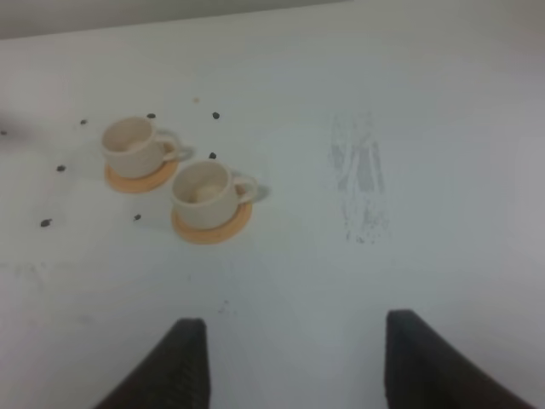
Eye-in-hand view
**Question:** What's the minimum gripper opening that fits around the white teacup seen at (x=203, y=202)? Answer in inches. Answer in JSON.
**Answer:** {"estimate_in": 2.3}

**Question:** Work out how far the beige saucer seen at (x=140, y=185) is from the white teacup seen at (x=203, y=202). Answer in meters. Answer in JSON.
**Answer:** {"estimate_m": 0.106}

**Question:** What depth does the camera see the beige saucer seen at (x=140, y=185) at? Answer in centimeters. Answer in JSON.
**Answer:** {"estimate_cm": 49.7}

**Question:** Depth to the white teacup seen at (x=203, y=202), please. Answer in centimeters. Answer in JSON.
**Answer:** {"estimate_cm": 42.0}

